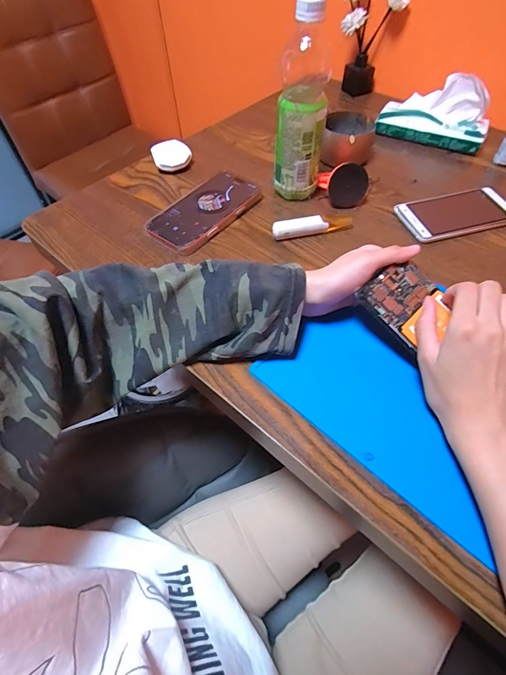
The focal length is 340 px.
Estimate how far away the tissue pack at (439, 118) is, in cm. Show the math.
Edges: (374, 122), (489, 122)
Real size across the view ≈ 19.0 cm
Size in pixels = 489 - 374 = 115 px
Depth = focal length * real size / size in pixels = 340 * 19.0 / 115 = 56.2 cm
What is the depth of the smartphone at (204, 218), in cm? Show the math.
Edges: (161, 244), (249, 182)
Real size across the view ≈ 14.7 cm
Size in pixels = sqrt((249 - 161)^2 + (244 - 182)^2) = 108 px
Depth = focal length * real size / size in pixels = 340 * 14.7 / 108 = 46.3 cm
